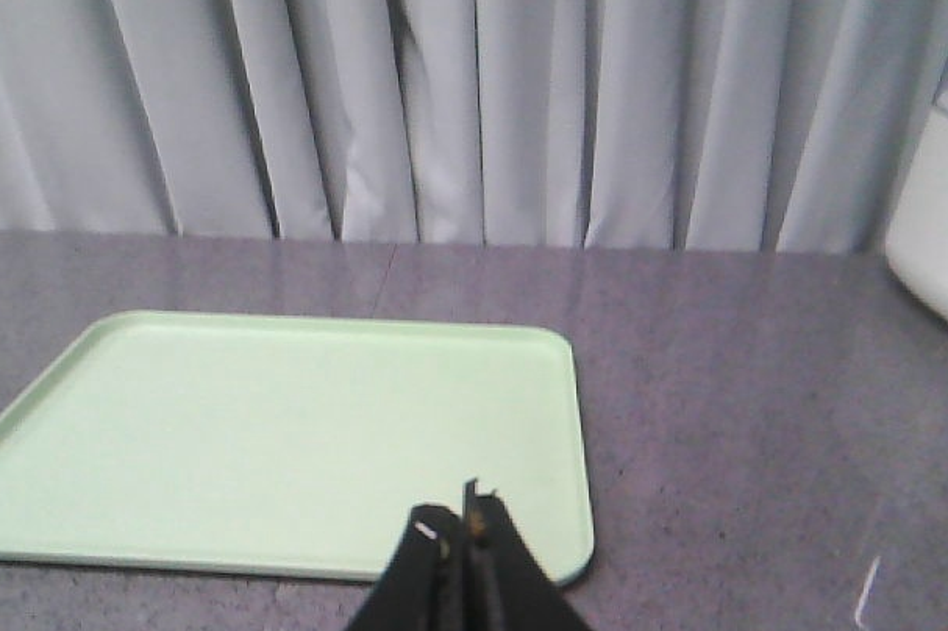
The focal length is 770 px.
What's the approach distance from the fingertips to the tray @ 208,442?
34.4 centimeters

Which direction and how far sideways to align the fingertips with the tray @ 208,442?
15.8 centimeters left

